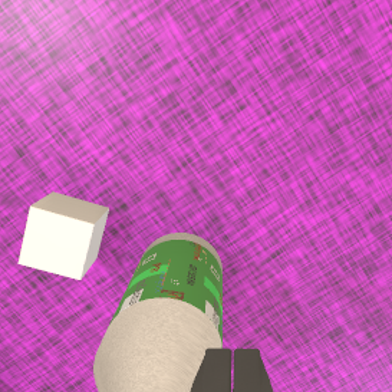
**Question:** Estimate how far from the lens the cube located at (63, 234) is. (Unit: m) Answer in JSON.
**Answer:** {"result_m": 0.283}

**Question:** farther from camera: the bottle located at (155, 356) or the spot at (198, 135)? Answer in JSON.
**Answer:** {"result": "spot at (198, 135)"}

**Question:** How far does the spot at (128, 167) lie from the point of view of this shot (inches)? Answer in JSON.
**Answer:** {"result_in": 12.2}

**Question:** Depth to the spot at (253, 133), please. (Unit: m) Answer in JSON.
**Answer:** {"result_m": 0.299}

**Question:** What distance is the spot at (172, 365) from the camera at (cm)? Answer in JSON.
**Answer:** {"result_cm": 18.7}

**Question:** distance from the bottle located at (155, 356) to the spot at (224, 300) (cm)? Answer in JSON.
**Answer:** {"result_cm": 14.6}

